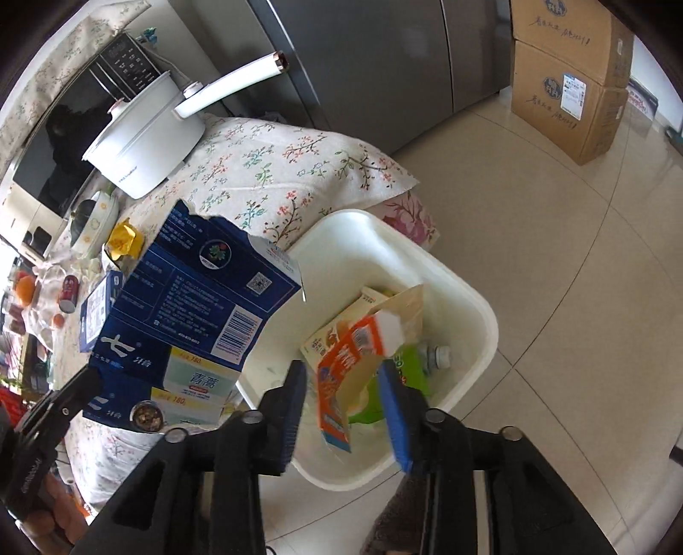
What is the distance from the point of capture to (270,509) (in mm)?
422

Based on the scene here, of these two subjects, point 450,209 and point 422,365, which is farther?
point 450,209

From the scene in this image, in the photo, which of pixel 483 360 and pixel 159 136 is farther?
pixel 159 136

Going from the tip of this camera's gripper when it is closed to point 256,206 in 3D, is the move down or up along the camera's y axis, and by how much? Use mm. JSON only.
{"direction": "up", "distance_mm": 134}

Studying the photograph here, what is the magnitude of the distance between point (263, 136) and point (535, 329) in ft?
1.875

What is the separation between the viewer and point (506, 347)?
41.4 cm

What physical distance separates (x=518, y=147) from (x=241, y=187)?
2.470 feet

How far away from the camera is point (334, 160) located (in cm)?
24.4

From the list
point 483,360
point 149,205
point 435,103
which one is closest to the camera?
point 483,360

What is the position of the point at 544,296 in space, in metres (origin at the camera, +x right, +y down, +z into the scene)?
(0.404, -0.007, 0.418)

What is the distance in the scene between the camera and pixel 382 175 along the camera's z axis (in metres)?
0.269

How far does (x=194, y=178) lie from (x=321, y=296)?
0.919ft

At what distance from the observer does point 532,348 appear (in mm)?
397

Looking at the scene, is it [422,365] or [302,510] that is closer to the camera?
[422,365]

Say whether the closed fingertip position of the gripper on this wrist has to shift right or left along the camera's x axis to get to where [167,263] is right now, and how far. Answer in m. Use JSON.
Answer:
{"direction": "left", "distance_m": 0.112}

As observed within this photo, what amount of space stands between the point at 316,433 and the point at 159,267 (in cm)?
22.9

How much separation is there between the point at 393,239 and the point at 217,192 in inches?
9.03

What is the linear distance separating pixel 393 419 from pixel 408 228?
0.305 m

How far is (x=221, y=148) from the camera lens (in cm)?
34.6

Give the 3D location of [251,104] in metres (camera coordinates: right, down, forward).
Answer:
(-0.292, -0.620, 0.622)

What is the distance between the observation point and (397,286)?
0.340 metres

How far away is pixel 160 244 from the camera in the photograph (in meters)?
0.131

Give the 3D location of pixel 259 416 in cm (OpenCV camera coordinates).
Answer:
(-2.7, 3.7, 7.5)

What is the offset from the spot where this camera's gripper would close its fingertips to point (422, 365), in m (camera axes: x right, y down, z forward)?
(0.100, 0.047, 0.191)

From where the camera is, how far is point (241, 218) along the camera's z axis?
0.252 metres

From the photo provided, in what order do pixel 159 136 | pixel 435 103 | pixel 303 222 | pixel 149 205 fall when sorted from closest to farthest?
pixel 303 222
pixel 159 136
pixel 149 205
pixel 435 103

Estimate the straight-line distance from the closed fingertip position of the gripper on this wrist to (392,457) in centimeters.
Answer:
11.3
